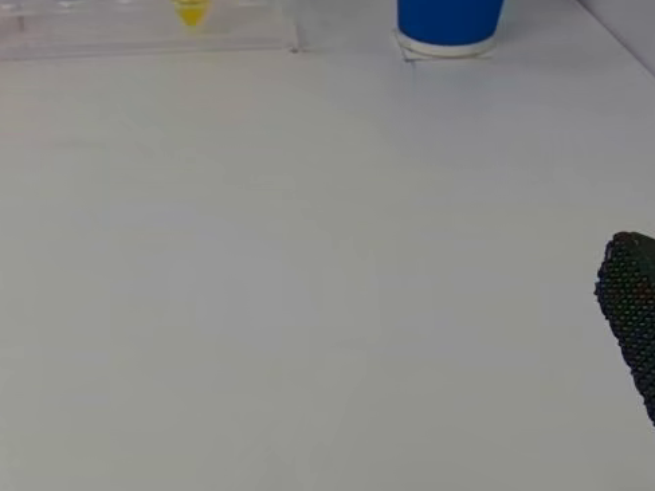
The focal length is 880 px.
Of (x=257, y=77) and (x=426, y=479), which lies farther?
(x=257, y=77)

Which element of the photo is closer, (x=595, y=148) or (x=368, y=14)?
(x=595, y=148)

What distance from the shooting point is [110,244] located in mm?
372

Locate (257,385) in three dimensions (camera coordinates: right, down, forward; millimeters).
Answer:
(-26, 50, 306)

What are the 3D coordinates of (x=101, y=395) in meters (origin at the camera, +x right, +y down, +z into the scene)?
(-0.080, 0.053, 0.298)

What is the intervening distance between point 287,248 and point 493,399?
4.45 inches

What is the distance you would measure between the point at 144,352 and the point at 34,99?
23.1 cm

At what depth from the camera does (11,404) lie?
291 millimetres

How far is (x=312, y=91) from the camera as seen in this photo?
1.644ft

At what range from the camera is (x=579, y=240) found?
389 millimetres

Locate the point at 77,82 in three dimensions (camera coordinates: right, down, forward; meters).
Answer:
(-0.147, -0.095, 0.504)

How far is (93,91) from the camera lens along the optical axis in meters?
0.49

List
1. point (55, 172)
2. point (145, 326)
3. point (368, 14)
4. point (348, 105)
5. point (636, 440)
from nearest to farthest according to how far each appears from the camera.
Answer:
point (636, 440) < point (145, 326) < point (55, 172) < point (348, 105) < point (368, 14)

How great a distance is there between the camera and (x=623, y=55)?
551mm

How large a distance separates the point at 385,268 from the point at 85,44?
281 millimetres

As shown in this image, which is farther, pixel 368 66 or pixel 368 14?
pixel 368 14

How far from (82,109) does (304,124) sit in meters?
0.12

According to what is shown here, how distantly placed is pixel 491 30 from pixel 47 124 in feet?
0.88

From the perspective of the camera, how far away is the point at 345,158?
442 mm

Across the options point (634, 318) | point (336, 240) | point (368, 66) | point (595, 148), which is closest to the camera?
point (634, 318)

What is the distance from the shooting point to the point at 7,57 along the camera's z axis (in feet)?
1.74

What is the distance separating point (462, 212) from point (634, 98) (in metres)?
0.16

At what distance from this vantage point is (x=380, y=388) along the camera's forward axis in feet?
1.01
